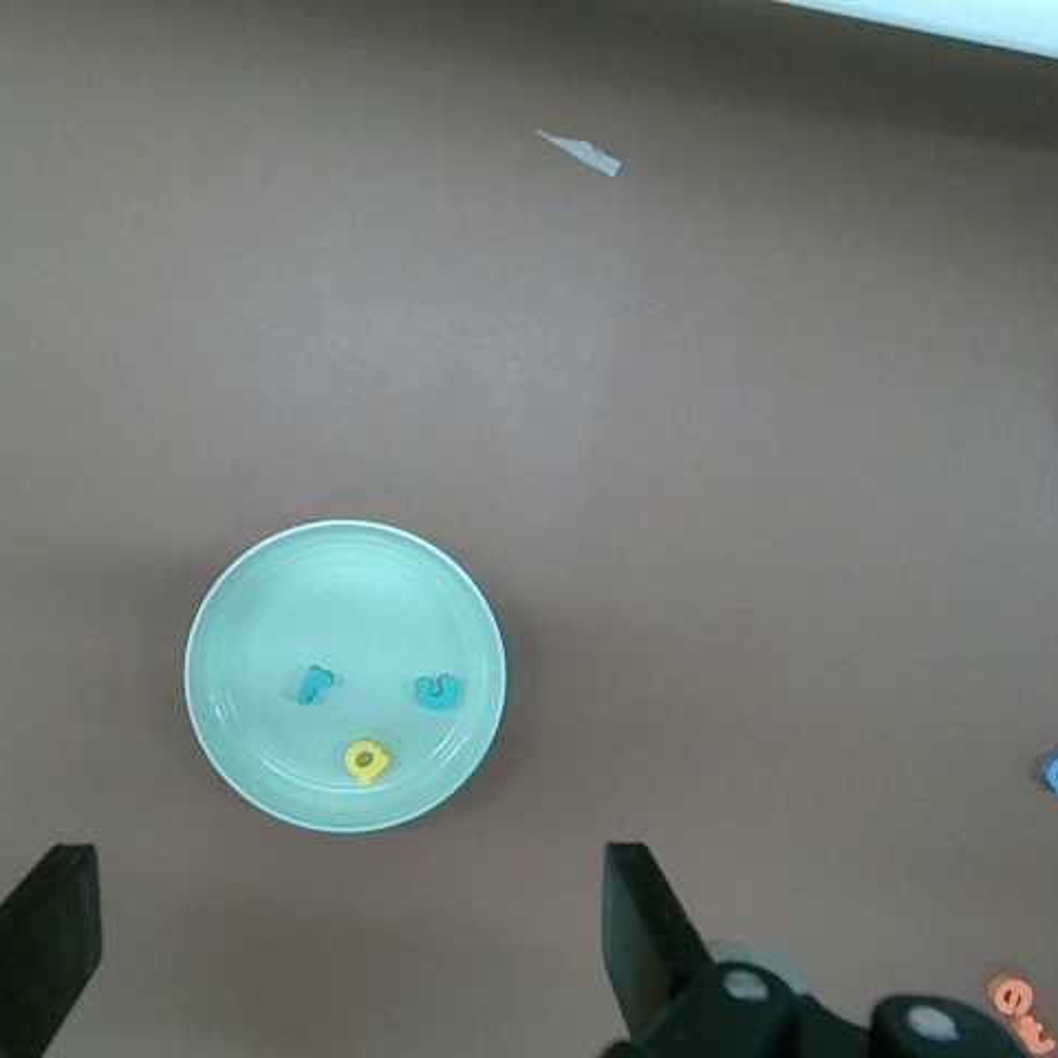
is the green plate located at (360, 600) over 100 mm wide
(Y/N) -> Y.
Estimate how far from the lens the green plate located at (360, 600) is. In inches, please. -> 21.3 in.
